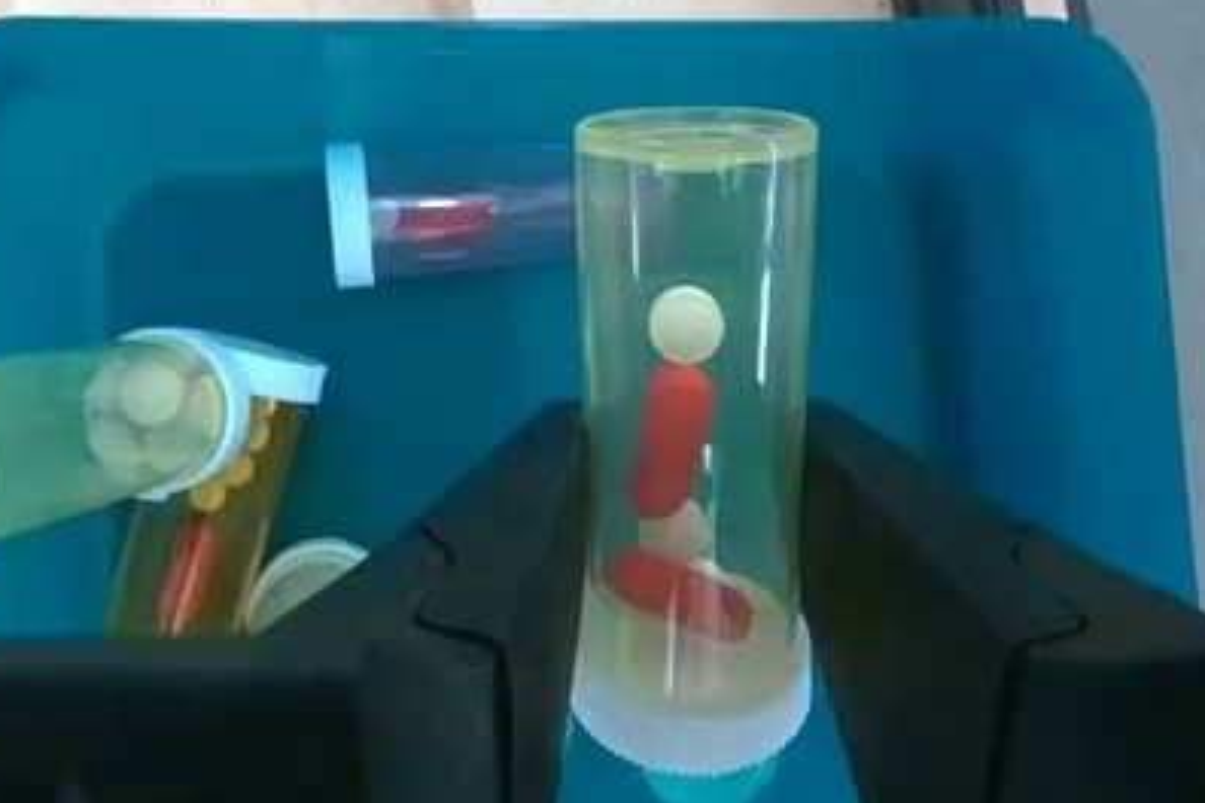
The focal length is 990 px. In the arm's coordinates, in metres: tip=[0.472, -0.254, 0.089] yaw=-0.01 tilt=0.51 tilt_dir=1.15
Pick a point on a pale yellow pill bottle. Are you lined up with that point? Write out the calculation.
Pale yellow pill bottle: at (16, 445)
Where the gripper would land: (688, 434)
Gap right in the image: about -0.075 m
Gap up in the image: about -0.002 m
Image right, in the arm's axes = (cos(yaw), sin(yaw)) = (cos(-0.01), sin(-0.01)) = (1.000, -0.010)
Image up, in the arm's axes = (-sin(yaw), cos(yaw)) = (0.010, 1.000)
Move = gap right * image right + gap up * image up = -0.075 * (1.000, -0.010) + (-0.002) * (0.010, 1.000) = (-0.075, -0.001) m
New position = tip + move = (0.472, -0.254) + (-0.075, -0.001) = (0.397, -0.255) m
Distance to move = sqrt((-0.075)^2 + (-0.001)^2) = 0.075 m
Lined up (within 0.02 m)? 0.075 >= 0.02, so no
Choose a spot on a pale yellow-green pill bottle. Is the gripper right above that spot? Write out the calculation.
Pale yellow-green pill bottle: at (689, 293)
Where the gripper would land: (688, 434)
Gap right in the image: about -0.007 m
Gap up in the image: about 0.014 m
Image right, in the arm's axes = (cos(yaw), sin(yaw)) = (cos(-0.01), sin(-0.01)) = (1.000, -0.010)
Image up, in the arm's axes = (-sin(yaw), cos(yaw)) = (0.010, 1.000)
Move = gap right * image right + gap up * image up = -0.007 * (1.000, -0.010) + 0.014 * (0.010, 1.000) = (-0.007, 0.014) m
New position = tip + move = (0.472, -0.254) + (-0.007, 0.014) = (0.465, -0.240) m
Distance to move = sqrt((-0.007)^2 + 0.014^2) = 0.016 m
Lined up (within 0.02 m)? 0.016 < 0.02, so yes
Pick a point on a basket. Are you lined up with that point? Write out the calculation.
Basket: at (16, 111)
Where the gripper would land: (688, 434)
Gap right in the image: about -0.083 m
Gap up in the image: about 0.042 m
Image right, in the arm's axes = (cos(yaw), sin(yaw)) = (cos(-0.01), sin(-0.01)) = (1.000, -0.010)
Image up, in the arm's axes = (-sin(yaw), cos(yaw)) = (0.010, 1.000)
Move = gap right * image right + gap up * image up = -0.083 * (1.000, -0.010) + 0.042 * (0.010, 1.000) = (-0.083, 0.043) m
New position = tip + move = (0.472, -0.254) + (-0.083, 0.043) = (0.389, -0.211) m
Distance to move = sqrt((-0.083)^2 + 0.043^2) = 0.093 m
Lined up (within 0.02 m)? 0.093 >= 0.02, so no
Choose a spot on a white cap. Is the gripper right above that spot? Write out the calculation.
White cap: at (680, 734)
Where the gripper would land: (688, 434)
Gap right in the image: about -0.005 m
Gap up in the image: about -0.028 m
Image right, in the arm's axes = (cos(yaw), sin(yaw)) = (cos(-0.01), sin(-0.01)) = (1.000, -0.010)
Image up, in the arm's axes = (-sin(yaw), cos(yaw)) = (0.010, 1.000)
Move = gap right * image right + gap up * image up = -0.005 * (1.000, -0.010) + (-0.028) * (0.010, 1.000) = (-0.005, -0.028) m
New position = tip + move = (0.472, -0.254) + (-0.005, -0.028) = (0.467, -0.282) m
Distance to move = sqrt((-0.005)^2 + (-0.028)^2) = 0.028 m
Lined up (within 0.02 m)? 0.028 >= 0.02, so no
